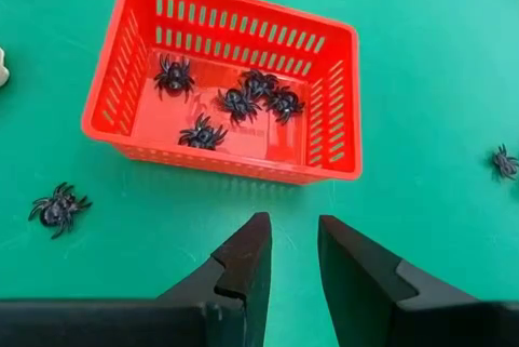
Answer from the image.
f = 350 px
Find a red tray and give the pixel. (227, 81)
